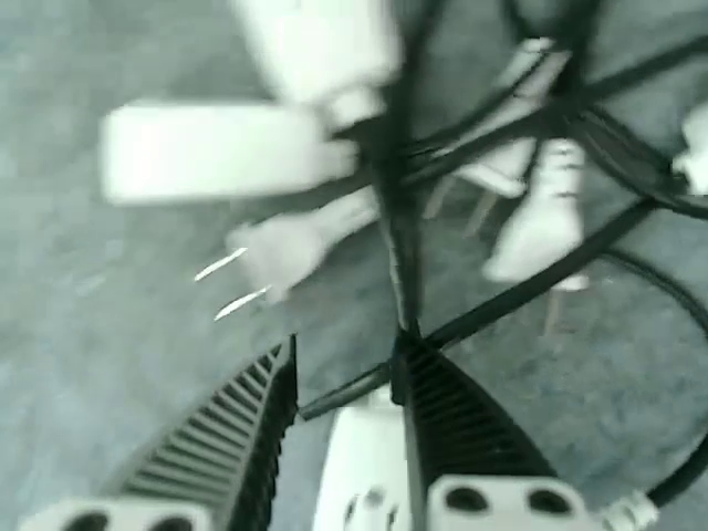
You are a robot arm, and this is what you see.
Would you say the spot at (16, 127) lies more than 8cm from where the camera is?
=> yes
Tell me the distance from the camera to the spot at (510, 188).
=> The depth is 13.3cm.
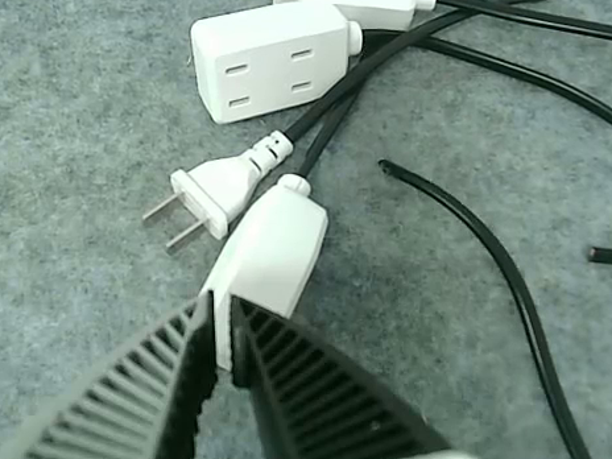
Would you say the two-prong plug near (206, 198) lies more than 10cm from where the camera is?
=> yes
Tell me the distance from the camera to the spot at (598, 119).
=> The depth is 20.5cm.
